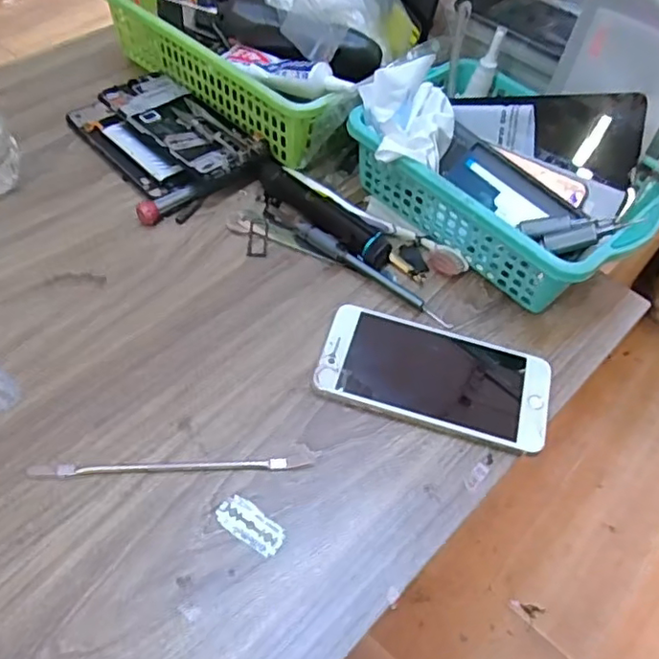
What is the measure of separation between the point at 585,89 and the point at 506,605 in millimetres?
870

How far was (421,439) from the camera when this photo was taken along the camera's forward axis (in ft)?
1.294

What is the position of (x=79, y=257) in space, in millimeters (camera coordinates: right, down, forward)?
(-189, -55, 464)

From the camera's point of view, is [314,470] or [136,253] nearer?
[314,470]

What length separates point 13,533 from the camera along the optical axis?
1.120 feet

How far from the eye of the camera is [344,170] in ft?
1.764

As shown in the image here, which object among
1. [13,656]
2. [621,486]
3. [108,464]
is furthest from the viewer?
[621,486]

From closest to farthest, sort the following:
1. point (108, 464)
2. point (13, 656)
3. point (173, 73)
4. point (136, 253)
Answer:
point (13, 656)
point (108, 464)
point (136, 253)
point (173, 73)

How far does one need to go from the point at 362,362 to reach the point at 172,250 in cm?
17.6

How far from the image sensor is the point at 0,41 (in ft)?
6.209

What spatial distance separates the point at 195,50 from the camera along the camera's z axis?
511 millimetres

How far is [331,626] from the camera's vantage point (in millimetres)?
327

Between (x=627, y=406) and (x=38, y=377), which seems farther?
(x=627, y=406)

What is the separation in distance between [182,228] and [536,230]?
0.272m

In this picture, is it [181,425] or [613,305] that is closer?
[181,425]

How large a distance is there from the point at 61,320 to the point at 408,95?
0.311m

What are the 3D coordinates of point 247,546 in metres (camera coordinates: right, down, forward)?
(-0.046, 0.123, 0.348)

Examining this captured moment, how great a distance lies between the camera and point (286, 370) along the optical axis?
16.48 inches

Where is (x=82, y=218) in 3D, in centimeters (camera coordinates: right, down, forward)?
(-19.6, -8.8, 48.7)

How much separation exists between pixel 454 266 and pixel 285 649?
0.290 metres

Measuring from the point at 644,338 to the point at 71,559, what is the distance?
4.636 ft

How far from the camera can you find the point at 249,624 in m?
0.325

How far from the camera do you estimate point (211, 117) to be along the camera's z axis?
1.746ft
